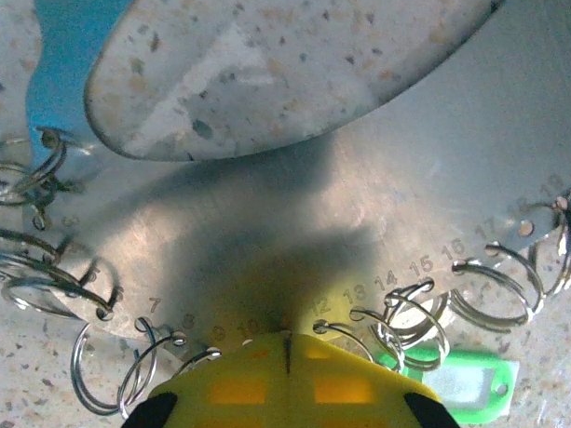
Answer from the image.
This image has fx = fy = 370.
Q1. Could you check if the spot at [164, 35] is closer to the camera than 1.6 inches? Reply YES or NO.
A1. NO

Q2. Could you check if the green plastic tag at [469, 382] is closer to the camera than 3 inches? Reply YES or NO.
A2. NO

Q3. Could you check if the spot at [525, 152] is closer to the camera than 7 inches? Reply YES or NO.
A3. YES

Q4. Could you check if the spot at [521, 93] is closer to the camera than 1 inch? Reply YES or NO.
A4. NO

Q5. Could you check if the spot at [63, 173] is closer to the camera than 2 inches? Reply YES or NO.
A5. NO

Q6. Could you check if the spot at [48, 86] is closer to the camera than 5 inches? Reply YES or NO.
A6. YES

